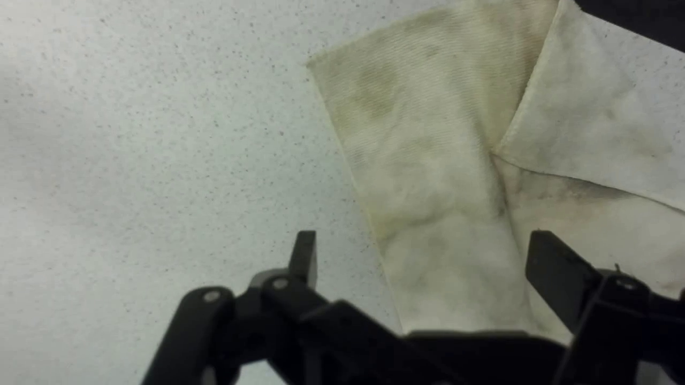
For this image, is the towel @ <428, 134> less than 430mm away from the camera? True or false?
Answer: True
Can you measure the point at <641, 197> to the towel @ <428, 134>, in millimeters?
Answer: 170mm
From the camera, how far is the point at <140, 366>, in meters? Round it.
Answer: 0.39m
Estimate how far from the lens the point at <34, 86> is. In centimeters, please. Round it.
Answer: 29cm
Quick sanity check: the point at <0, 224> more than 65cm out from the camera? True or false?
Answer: False
